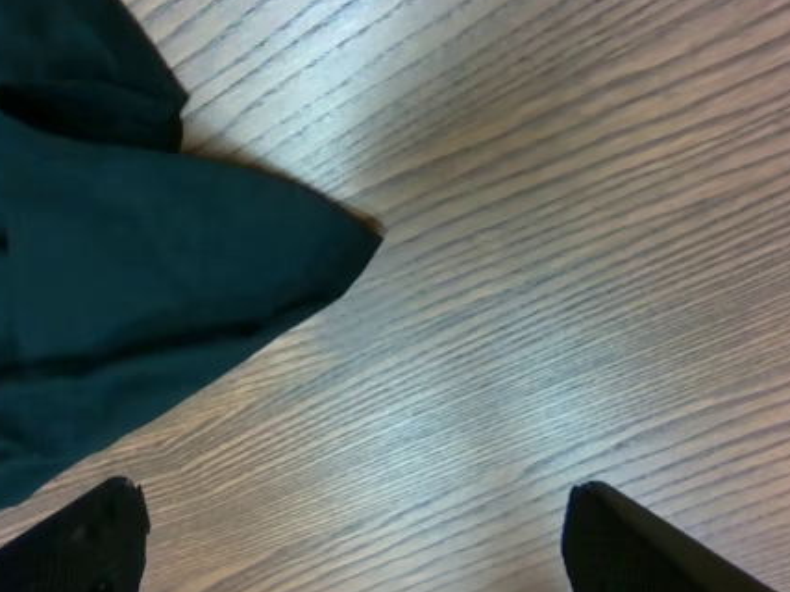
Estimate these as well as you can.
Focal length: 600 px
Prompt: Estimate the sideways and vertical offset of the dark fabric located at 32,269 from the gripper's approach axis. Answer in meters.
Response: Left: 0.154 metres and down: 0.037 metres.

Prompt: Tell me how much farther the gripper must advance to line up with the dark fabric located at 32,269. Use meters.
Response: 0.190 metres.

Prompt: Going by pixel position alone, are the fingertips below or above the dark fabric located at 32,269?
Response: Below.

